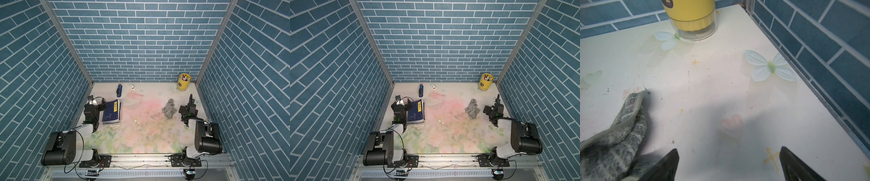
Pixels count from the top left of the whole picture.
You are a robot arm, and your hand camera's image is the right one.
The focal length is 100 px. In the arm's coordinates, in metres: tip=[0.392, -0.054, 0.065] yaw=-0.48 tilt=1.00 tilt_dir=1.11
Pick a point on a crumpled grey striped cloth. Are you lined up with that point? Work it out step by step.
Crumpled grey striped cloth: at (611, 140)
Going straight down, the gripper lands at: (727, 152)
Offset right in the image ≈ -0.137 m
Offset up in the image ≈ 0.011 m
Image right, in the arm's axes = (cos(yaw), sin(yaw)) = (cos(-0.48), sin(-0.48)) = (0.887, -0.462)
Image up, in the arm's axes = (-sin(yaw), cos(yaw)) = (0.462, 0.887)
Move = offset right × image right + offset up × image up = -0.137 × (0.887, -0.462) + 0.011 × (0.462, 0.887) = (-0.116, 0.073) m
New position = tip + move = (0.392, -0.054) + (-0.116, 0.073) = (0.276, 0.019) m
Distance to move = √((-0.116)² + 0.073²) = 0.137 m
Lined up (within 0.02 m)? 0.137 ≥ 0.02, so no
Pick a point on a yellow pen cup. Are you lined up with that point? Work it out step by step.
Yellow pen cup: at (692, 17)
Going straight down, the gripper lands at: (727, 152)
Offset right in the image ≈ -0.067 m
Offset up in the image ≈ 0.218 m
Image right, in the arm's axes = (cos(yaw), sin(yaw)) = (cos(-0.48), sin(-0.48)) = (0.887, -0.462)
Image up, in the arm's axes = (-sin(yaw), cos(yaw)) = (0.462, 0.887)
Move = offset right × image right + offset up × image up = -0.067 × (0.887, -0.462) + 0.218 × (0.462, 0.887) = (0.041, 0.224) m
New position = tip + move = (0.392, -0.054) + (0.041, 0.224) = (0.433, 0.170) m
Distance to move = √(0.041² + 0.224²) = 0.228 m
Lined up (within 0.02 m)? 0.228 ≥ 0.02, so no
